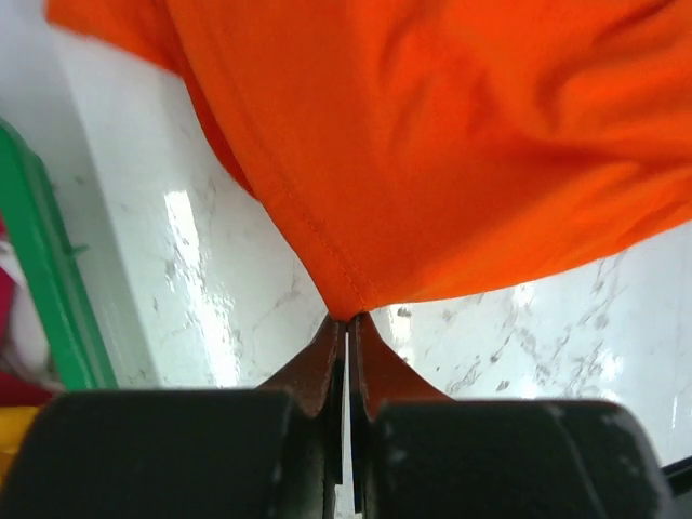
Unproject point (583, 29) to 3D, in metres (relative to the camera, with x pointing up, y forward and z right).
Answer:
(0.127, 0.231, 0.127)

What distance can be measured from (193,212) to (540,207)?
0.194m

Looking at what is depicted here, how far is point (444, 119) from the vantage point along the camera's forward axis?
0.776ft

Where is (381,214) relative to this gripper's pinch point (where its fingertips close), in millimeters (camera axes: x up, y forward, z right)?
(44, 86, 18)

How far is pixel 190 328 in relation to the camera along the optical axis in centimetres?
24.0

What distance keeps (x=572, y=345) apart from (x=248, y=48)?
0.980 feet

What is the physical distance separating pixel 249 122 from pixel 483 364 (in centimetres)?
22.4

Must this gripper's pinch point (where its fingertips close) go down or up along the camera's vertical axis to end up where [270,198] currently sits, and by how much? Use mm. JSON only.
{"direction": "up", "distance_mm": 51}

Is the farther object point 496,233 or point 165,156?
point 496,233

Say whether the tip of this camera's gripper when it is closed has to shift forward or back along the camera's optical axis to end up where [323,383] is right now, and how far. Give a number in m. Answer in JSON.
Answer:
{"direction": "back", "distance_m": 0.068}

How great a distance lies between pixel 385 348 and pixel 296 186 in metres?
0.138

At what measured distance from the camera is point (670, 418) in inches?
14.72

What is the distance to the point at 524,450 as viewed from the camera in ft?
0.103

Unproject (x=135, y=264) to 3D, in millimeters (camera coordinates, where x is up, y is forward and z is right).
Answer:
(-2, 224, -115)

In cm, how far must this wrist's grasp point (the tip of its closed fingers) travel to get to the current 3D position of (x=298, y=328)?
11.5

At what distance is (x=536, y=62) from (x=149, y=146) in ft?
0.693

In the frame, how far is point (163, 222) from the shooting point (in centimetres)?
22.3

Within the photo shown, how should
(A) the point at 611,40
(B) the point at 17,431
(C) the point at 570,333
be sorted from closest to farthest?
(B) the point at 17,431, (A) the point at 611,40, (C) the point at 570,333

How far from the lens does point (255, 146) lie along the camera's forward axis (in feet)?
0.698

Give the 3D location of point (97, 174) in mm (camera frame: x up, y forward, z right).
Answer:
(43, 209, -127)

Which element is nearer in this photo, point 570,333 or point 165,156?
point 165,156

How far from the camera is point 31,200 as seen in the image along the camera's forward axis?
153 mm

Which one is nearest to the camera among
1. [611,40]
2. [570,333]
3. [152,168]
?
[152,168]

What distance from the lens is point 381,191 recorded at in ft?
0.768

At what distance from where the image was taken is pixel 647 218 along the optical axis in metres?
0.274

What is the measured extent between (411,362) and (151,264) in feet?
0.564
